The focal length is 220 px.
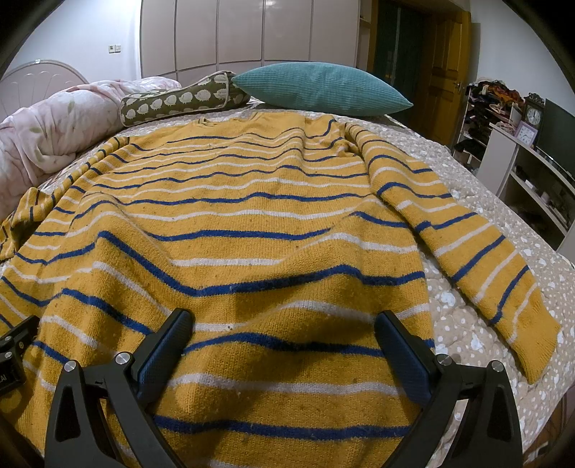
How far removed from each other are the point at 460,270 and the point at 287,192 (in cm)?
14.1

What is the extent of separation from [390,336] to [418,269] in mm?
51

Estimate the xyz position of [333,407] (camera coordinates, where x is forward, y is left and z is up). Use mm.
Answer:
(76, -22, -69)

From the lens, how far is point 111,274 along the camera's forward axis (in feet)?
0.29

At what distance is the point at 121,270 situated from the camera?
0.308 ft

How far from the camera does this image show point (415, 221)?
0.13m

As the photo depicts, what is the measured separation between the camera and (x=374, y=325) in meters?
0.10

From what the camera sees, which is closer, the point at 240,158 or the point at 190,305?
the point at 190,305

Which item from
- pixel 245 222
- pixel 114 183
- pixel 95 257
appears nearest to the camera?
pixel 95 257

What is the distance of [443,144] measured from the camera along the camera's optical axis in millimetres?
1766

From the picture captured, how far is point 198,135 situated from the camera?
30.0 cm

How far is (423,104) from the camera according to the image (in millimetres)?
1958

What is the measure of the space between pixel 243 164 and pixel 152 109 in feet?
1.72

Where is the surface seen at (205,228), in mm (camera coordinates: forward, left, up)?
(137, 51, 13)

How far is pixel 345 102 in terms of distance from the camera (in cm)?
41.2

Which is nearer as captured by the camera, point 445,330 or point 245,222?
point 445,330

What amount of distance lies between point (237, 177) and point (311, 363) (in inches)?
6.36

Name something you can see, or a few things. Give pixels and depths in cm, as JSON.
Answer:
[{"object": "teal pillow", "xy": [320, 90], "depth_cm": 40.5}]
